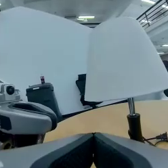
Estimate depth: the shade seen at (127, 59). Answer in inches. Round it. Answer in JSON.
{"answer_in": 6}
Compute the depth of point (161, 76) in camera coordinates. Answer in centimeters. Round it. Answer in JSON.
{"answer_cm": 14}
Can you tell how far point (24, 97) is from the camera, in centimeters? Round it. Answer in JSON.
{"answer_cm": 229}
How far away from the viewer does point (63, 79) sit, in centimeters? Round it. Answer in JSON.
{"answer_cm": 250}
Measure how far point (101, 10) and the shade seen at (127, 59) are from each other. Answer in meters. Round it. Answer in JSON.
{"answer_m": 7.18}
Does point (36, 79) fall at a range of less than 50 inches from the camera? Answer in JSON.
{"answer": false}
